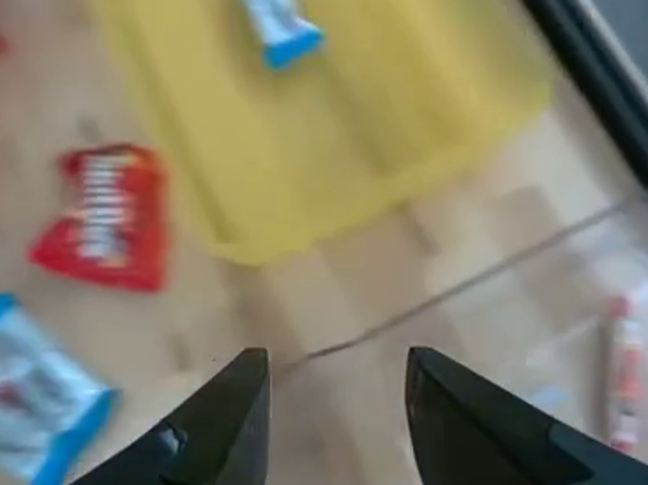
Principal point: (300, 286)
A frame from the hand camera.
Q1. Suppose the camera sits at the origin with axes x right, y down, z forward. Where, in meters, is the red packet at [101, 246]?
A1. (-0.104, -0.019, 0.304)

